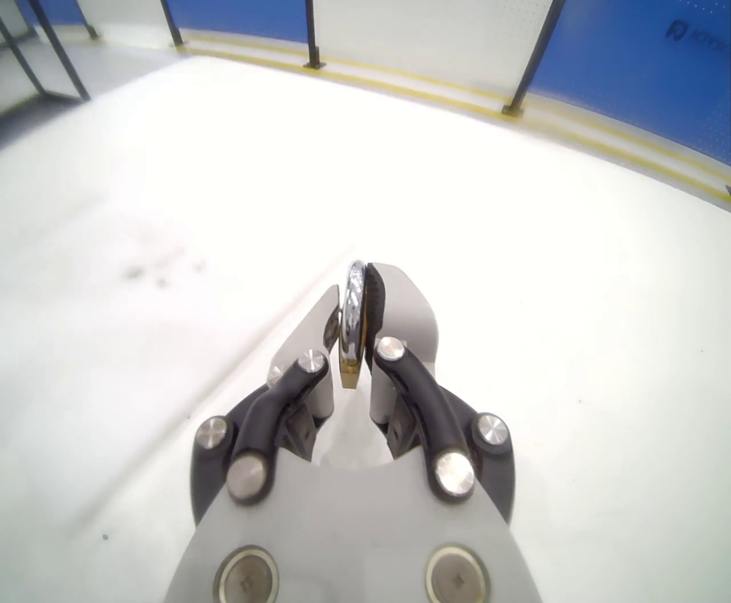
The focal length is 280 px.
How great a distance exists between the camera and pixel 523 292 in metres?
0.208

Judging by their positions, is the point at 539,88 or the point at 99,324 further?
the point at 539,88

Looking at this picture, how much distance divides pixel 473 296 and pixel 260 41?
294.0 centimetres

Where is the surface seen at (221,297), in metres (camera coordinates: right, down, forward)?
(-0.096, 0.003, 0.194)

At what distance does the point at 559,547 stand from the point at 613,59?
2161mm

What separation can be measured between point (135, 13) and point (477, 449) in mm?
3931

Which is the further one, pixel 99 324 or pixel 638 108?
pixel 638 108

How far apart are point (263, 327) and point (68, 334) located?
13.1cm

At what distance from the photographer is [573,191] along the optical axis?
0.904ft

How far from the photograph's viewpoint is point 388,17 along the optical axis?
1.627 m

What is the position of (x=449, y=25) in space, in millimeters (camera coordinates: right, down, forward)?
(549, -1581, 1518)

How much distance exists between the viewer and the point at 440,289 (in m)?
0.205

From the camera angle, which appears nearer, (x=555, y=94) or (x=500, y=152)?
(x=500, y=152)

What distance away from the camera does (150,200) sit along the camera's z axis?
0.249 metres

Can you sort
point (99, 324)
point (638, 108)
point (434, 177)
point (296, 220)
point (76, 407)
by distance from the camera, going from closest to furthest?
point (76, 407), point (99, 324), point (296, 220), point (434, 177), point (638, 108)

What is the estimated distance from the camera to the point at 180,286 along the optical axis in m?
0.197

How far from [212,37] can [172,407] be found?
331.5 centimetres

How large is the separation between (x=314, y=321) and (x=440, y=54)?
2239mm

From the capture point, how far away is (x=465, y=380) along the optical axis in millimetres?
170

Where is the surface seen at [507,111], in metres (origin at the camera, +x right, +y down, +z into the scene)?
(0.935, -1.126, 1.632)

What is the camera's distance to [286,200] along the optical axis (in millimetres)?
253

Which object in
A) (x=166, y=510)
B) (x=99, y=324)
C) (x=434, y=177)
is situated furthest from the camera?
(x=434, y=177)

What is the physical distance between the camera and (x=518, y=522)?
0.426ft
